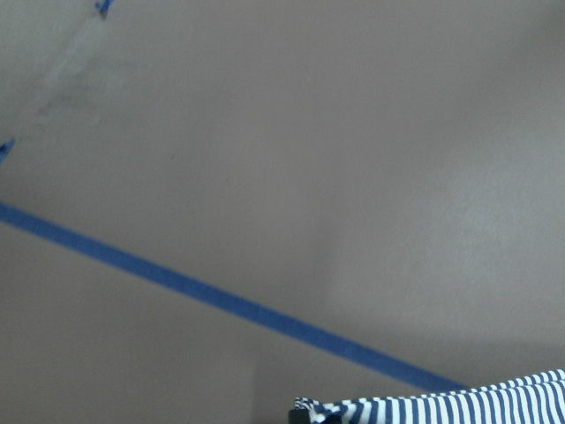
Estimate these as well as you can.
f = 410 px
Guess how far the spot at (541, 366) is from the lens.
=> approx. 222 mm
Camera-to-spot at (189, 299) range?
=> approx. 226 mm
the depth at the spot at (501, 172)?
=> approx. 264 mm
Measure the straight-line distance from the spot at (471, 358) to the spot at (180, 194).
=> approx. 188 mm
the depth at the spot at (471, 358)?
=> approx. 221 mm
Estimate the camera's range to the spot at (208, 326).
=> approx. 222 mm
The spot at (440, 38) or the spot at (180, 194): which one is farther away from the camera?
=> the spot at (440, 38)
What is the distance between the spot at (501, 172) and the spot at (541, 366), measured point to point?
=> approx. 117 mm
